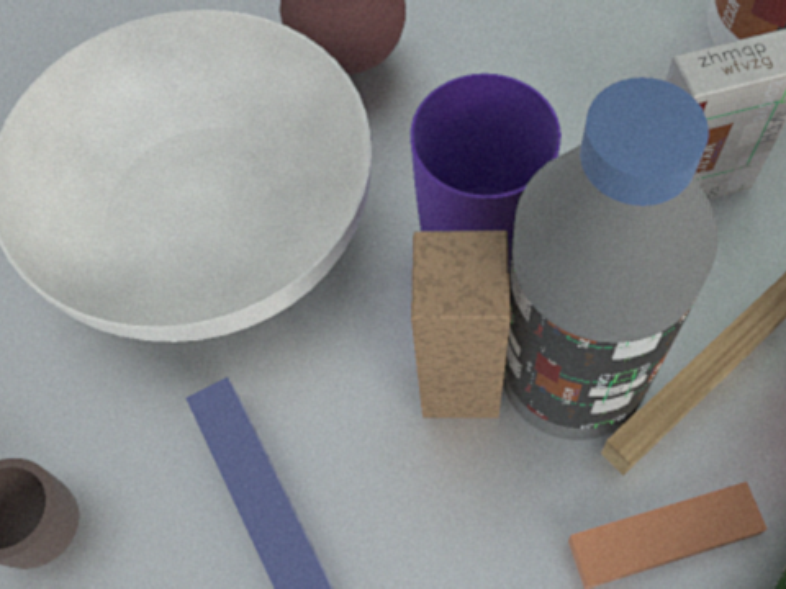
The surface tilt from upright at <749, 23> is 0°.
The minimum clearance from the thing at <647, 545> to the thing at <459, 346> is 2.1 in.
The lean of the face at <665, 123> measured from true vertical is 90°.
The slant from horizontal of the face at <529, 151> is 89°.
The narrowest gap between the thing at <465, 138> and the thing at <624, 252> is 0.5 in.
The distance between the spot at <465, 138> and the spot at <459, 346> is 4.3 in.
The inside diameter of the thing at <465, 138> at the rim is 2.0 in.
